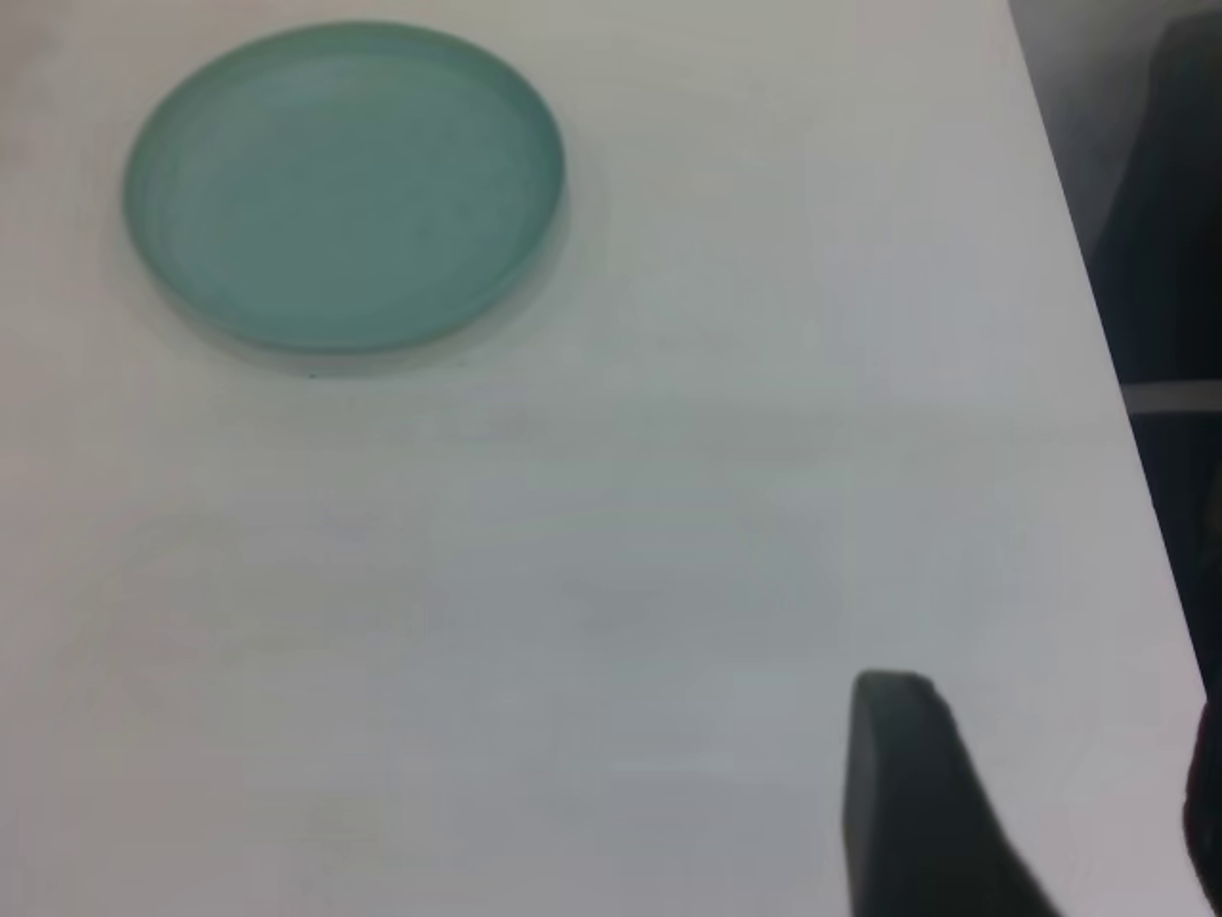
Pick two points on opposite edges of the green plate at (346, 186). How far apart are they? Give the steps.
Physical size ~ 20.3 cm
Edge pixels: (125, 187), (560, 187)
Size in pixels = 560 - 125 = 435 px
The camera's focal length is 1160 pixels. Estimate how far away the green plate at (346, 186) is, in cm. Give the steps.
Distance from the camera = focal length * physical size / size in pixels = 1160 * 20.3 / 435 = 54.1 cm
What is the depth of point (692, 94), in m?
0.608
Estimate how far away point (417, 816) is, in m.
0.416
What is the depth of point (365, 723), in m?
0.433
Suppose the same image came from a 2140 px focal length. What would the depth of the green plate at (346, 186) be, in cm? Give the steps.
Distance from the camera = focal length * physical size / size in pixels = 2140 * 20.3 / 435 = 99.9 cm
